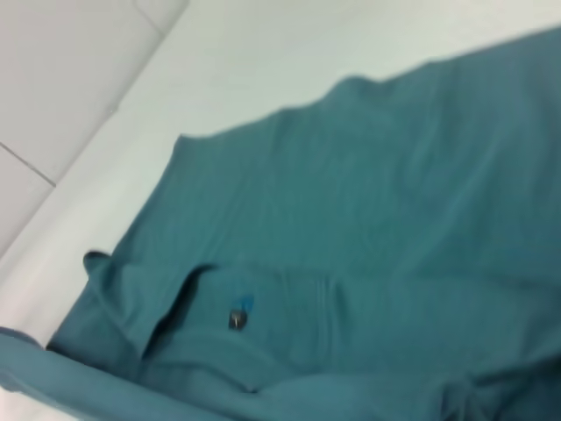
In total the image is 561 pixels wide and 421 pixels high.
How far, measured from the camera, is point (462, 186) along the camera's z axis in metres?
0.326

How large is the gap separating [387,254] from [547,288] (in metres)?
0.099

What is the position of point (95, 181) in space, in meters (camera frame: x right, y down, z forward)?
(-0.290, -0.048, 0.815)

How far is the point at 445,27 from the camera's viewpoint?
454mm

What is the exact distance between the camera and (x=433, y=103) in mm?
395

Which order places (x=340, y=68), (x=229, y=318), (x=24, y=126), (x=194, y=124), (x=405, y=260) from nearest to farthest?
(x=405, y=260), (x=229, y=318), (x=340, y=68), (x=194, y=124), (x=24, y=126)

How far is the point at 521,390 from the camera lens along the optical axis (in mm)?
235

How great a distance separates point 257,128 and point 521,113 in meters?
0.295

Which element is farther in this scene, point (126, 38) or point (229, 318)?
point (126, 38)

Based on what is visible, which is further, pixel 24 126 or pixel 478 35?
pixel 24 126

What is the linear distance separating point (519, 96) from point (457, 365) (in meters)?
0.186

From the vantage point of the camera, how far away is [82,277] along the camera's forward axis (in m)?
0.627

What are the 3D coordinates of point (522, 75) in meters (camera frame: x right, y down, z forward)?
(0.157, -0.091, 0.355)

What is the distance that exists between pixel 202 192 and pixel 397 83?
0.731 ft

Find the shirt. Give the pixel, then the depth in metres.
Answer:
[394, 194], 0.362 metres

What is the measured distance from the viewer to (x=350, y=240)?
0.363 m

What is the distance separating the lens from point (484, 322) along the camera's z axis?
26.2 centimetres

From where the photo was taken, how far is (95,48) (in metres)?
1.001
